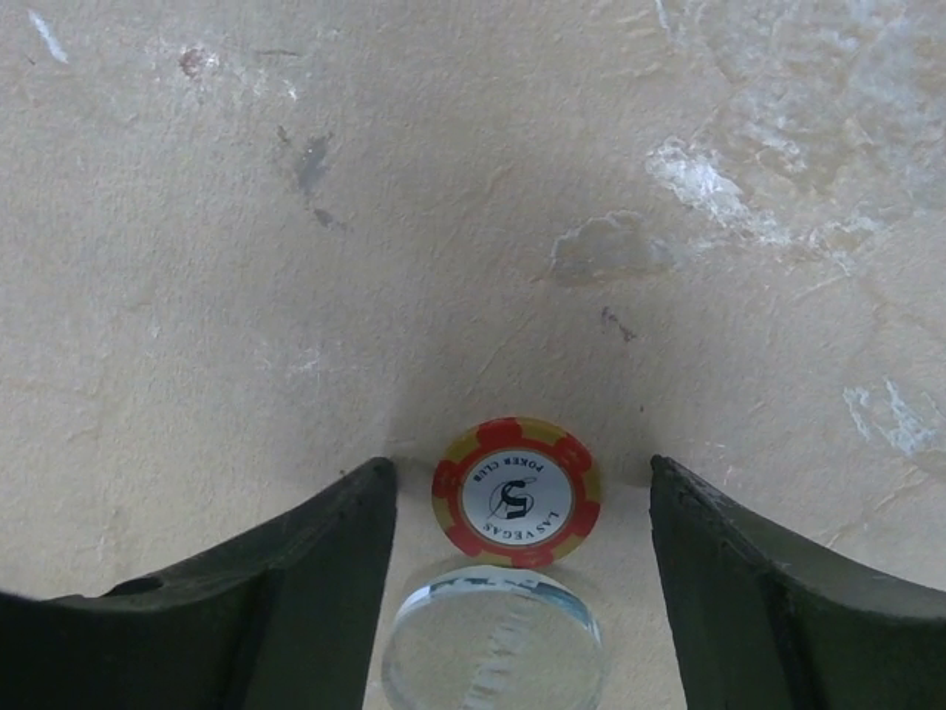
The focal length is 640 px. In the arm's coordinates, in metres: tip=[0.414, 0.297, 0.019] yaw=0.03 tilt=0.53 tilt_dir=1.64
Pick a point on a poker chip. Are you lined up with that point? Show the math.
Poker chip: pixel (515, 488)
Going straight down, the gripper lands at: (521, 473)
Offset right in the picture ~ -0.001 m
Offset up in the picture ~ -0.004 m
Picture right, in the arm's axes = (cos(yaw), sin(yaw)) = (cos(0.03), sin(0.03)) = (1.000, 0.030)
Picture up, in the arm's axes = (-sin(yaw), cos(yaw)) = (-0.030, 1.000)
Move = offset right * picture right + offset up * picture up = -0.001 * (1.000, 0.030) + (-0.004) * (-0.030, 1.000) = (-0.001, -0.004) m
Target = tip + move = (0.414, 0.297) + (-0.001, -0.004) = (0.413, 0.293) m
Distance to move = sqrt((-0.001)**2 + (-0.004)**2) = 0.004 m
Lined up (within 0.02 m)? 0.004 < 0.02, so yes
